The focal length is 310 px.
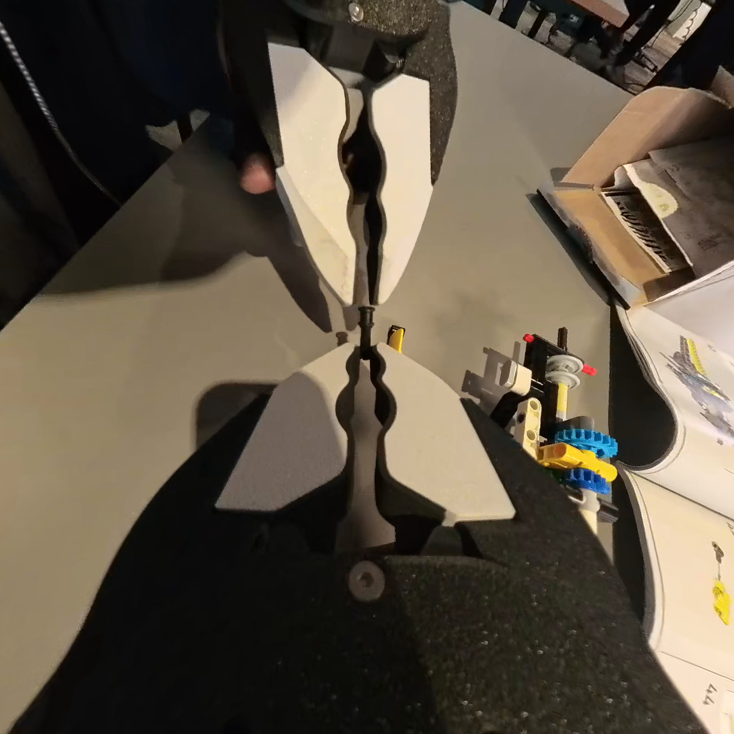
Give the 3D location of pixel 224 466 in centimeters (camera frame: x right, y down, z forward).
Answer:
(-3.3, 2.3, 7.2)

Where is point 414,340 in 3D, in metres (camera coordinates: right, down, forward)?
(0.030, -0.017, 0.195)

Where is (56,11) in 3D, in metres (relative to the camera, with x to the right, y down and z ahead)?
(-0.160, -0.183, 0.158)

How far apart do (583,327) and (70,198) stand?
0.35 metres

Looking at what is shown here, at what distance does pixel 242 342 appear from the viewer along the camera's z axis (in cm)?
16.4

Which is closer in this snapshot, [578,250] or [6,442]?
[6,442]

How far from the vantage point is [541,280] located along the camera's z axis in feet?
0.82

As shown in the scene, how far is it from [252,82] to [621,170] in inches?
14.99

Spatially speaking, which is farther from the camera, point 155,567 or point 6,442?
point 6,442

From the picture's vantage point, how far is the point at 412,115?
5.01 inches

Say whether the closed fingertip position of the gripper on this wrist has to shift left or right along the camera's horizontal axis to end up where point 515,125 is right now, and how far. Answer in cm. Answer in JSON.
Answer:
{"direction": "right", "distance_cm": 16.5}

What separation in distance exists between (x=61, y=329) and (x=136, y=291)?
0.04m

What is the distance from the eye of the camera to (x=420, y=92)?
0.419ft

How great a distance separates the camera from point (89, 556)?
0.382 feet

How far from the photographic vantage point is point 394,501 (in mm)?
71

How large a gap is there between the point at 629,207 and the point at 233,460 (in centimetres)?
45.4

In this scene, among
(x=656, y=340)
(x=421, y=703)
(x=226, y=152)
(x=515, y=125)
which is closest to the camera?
(x=421, y=703)

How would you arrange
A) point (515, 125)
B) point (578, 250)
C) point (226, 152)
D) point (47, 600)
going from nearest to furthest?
point (47, 600) → point (226, 152) → point (578, 250) → point (515, 125)

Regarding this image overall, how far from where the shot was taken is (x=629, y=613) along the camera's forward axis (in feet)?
0.17

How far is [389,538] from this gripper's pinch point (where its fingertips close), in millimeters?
91

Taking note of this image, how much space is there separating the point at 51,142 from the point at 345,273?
0.19 m

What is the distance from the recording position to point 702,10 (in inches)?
126.96

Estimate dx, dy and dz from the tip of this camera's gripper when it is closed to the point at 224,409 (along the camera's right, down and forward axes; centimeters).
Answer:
(-6.9, 2.9, 0.5)

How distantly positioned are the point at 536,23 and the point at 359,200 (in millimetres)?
3457

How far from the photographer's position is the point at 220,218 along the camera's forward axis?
0.19 metres

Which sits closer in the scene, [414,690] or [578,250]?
[414,690]

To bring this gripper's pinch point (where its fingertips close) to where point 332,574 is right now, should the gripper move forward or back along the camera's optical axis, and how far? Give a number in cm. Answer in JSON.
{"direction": "back", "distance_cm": 9.4}
